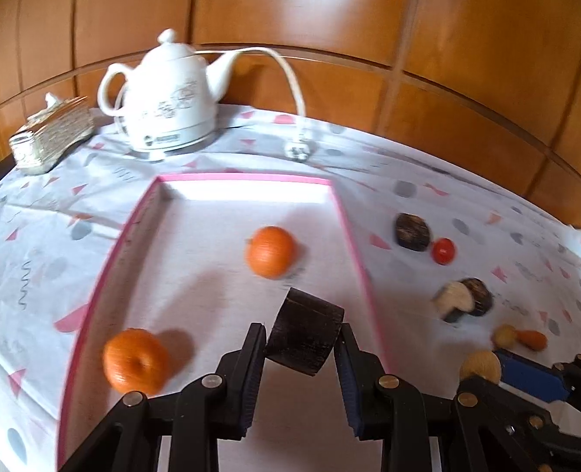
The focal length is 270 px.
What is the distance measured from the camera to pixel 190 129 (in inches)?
13.55

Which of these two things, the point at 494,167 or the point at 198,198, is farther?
the point at 494,167

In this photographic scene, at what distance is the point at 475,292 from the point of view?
20.0cm

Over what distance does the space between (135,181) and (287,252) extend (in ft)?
0.73

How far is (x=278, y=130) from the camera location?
42.6 centimetres

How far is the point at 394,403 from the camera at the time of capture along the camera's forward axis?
0.06m

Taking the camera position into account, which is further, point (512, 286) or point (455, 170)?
point (455, 170)

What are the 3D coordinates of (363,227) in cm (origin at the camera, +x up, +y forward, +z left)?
(0.9, 27.1, -7.6)

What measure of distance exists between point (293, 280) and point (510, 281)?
0.942 feet

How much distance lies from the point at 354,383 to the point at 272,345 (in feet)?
0.13

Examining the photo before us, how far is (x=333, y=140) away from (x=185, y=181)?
0.27m

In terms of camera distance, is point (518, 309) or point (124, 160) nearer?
point (518, 309)

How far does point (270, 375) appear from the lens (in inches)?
5.72

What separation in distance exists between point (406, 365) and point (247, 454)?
0.402 feet

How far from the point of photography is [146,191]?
0.745 feet

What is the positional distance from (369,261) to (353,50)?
36.0 cm

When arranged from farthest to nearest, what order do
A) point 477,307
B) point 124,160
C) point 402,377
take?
1. point 124,160
2. point 477,307
3. point 402,377

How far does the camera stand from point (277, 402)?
5.22 inches

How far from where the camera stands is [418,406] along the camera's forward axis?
0.06 meters

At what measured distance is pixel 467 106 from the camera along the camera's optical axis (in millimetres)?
363

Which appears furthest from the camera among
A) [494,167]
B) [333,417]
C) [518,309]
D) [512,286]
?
[494,167]

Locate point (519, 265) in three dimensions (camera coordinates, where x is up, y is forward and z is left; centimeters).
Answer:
(-3.4, 28.0, -33.3)

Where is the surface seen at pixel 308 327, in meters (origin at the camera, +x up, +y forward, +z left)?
(-0.036, 0.101, -0.007)
